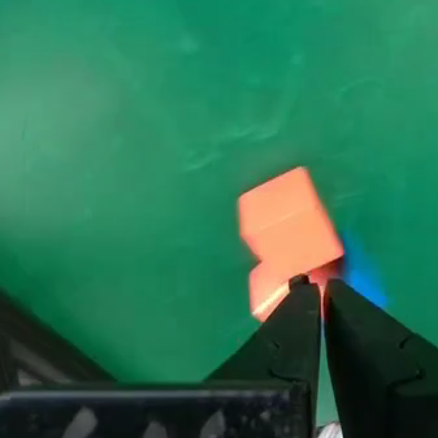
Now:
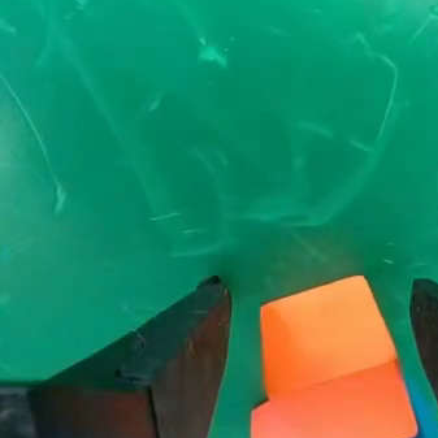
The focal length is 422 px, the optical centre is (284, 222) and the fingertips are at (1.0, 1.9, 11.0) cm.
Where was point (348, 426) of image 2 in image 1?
[299, 251]
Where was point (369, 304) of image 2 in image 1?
[305, 180]
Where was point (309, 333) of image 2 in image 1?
[271, 201]
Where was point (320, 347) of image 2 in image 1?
[274, 211]
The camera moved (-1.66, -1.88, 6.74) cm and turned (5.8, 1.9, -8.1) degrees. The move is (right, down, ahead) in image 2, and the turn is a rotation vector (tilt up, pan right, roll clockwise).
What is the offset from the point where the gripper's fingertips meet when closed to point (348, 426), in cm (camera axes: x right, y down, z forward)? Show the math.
Match in image 1: (299, 251)
Lens distortion: small
With the camera's turn undone = (299, 251) rotated by (-5.8, -1.9, 8.1) degrees = (278, 295)
Shift in y = 295 - 426 = -131 px
Pixels from centre = 295 - 222 = 73 px
Depth = (focal length × move down - pixels from centre × move ahead) / shift = (422 × (-1.88) - 73 × 6.74) / (-131) = (-793.36 - 492.02) / (-131) = -1285.38 / (-131) = 9.8 cm
Right of the camera = (x - centre x) × depth / focal length = (348 - 284) × 9.8 / 422 = 1.5 cm
Down from the camera = (y - centre y) × depth / focal length = (426 - 222) × 9.8 / 422 = 4.7 cm
Offset = (right, down, depth) - fingertips = (1.5, 4.7, 9.8) - (1.0, 1.9, 11.0) = (0.5, 2.8, -1.2) cm
Would closing now pinch that exact spot? no
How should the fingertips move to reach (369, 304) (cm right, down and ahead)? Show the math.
Match in image 1: (305, 180)
Lens distortion: small
With the camera's turn undone = (305, 180) rotated by (-5.8, -1.9, 8.1) degrees = (294, 225)
Shift in y = 225 - 304 = -79 px
Pixels from centre = 225 - 222 = 3 px
Depth = (focal length × move down - pixels from centre × move ahead) / shift = (422 × (-1.88) - 3 × 6.74) / (-79) = (-793.36 - 20.22) / (-79) = -813.58 / (-79) = 10.3 cm
Right of the camera = (x - centre x) × depth / focal length = (369 - 284) × 10.3 / 422 = 2.1 cm
Down from the camera = (y - centre y) × depth / focal length = (304 - 222) × 10.3 / 422 = 2.0 cm
Offset = (right, down, depth) - fingertips = (2.1, 2.0, 10.3) - (1.0, 1.9, 11.0) = (1.1, 0.1, -0.7) cm
Would closing now pinch that exact spot? yes
